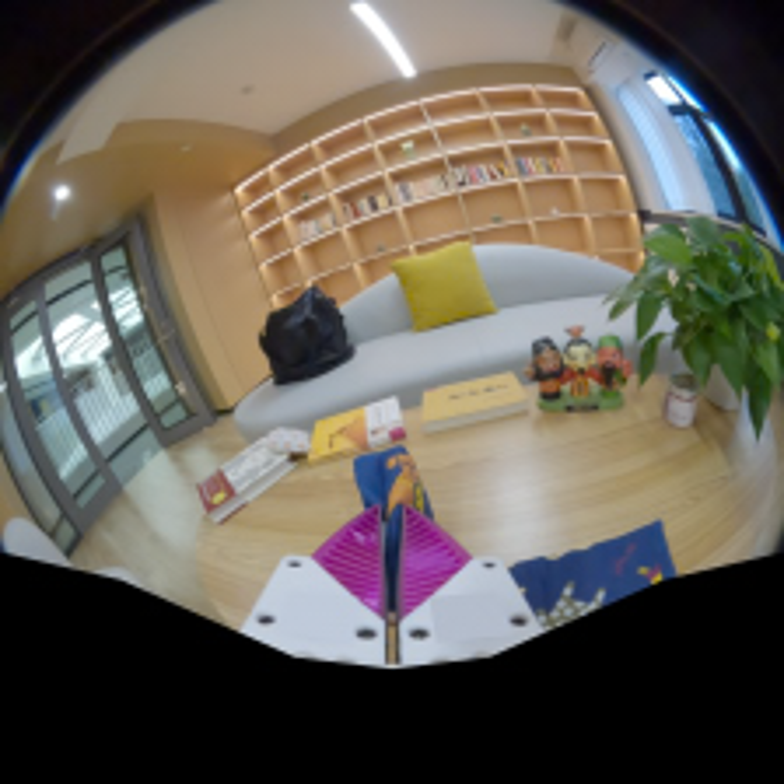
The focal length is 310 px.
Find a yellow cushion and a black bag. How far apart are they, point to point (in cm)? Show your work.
Yellow cushion: at (446, 285), depth: about 133.8 cm
Black bag: at (306, 337), depth: about 118.1 cm
Offset across the image: about 65.2 cm
Depth offset = 133.8 - 118.1 = 15.7 cm
Total distance = sqrt(offset across the image^2 + depth offset^2) = sqrt(65.2^2 + 15.7^2) = 67.1 cm
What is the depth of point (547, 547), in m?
0.283
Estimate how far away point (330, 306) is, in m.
1.264
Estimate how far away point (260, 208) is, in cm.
266.3
